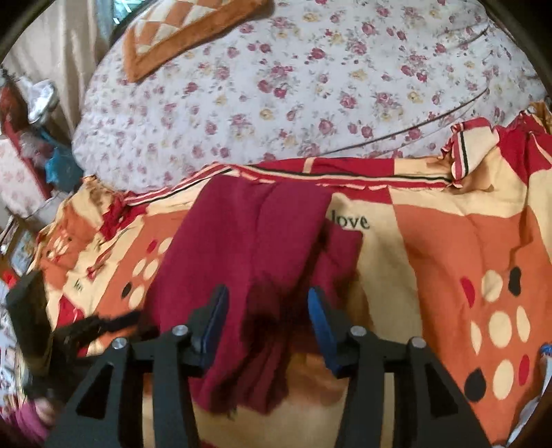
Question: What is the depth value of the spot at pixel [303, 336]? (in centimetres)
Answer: 16.9 centimetres.

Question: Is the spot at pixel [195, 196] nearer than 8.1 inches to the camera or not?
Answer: No.

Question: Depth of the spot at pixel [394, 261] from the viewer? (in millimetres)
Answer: 194 millimetres.

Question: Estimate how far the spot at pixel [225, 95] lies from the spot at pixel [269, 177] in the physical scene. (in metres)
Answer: 0.187 metres.

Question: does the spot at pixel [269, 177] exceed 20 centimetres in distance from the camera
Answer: Yes.

